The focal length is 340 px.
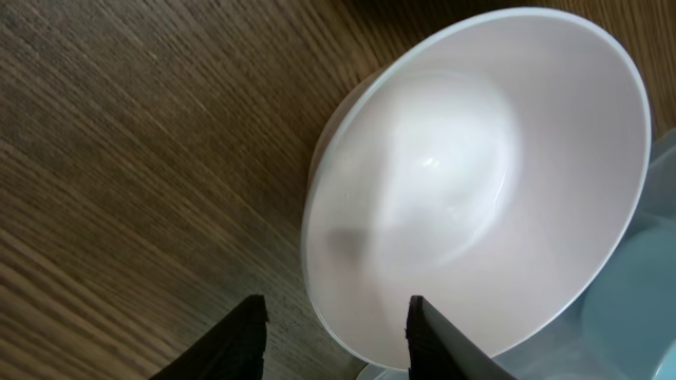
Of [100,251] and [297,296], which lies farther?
[297,296]

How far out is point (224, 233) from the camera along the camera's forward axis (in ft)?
0.435

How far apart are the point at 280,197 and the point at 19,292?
0.097 meters

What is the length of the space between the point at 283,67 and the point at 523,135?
96mm

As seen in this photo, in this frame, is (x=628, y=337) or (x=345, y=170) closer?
(x=345, y=170)

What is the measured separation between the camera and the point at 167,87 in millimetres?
109

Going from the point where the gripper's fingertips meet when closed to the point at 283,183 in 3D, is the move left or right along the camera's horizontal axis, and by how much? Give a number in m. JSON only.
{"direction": "left", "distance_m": 0.020}

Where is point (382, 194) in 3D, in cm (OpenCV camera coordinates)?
(1.8, 0.2, 13.9)

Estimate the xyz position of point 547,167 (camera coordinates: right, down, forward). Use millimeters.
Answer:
(83, -9, 135)

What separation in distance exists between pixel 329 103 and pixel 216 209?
5.7 cm

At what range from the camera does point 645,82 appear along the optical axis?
0.539 feet

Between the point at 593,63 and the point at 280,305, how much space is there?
0.144 m

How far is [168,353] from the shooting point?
14.5cm

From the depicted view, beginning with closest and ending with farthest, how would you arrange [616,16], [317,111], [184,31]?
[184,31], [317,111], [616,16]

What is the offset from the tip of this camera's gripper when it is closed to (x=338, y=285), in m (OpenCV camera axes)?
(0.001, 0.001, 0.031)

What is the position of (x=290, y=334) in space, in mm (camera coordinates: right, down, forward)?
(-22, 67, 159)

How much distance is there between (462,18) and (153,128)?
11.6 centimetres

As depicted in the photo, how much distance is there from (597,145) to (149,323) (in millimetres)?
181

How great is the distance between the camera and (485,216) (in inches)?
5.90

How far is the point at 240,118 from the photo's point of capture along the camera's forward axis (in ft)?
0.388

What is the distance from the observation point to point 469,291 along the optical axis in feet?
0.484

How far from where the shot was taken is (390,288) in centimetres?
14.3

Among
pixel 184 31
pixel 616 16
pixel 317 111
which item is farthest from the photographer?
pixel 616 16

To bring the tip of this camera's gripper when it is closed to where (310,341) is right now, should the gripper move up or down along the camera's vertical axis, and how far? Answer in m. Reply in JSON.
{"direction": "down", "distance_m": 0.039}

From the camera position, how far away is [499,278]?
0.147 m

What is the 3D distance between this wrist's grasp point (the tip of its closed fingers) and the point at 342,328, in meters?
0.021

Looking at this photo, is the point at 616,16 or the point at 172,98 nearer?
the point at 172,98
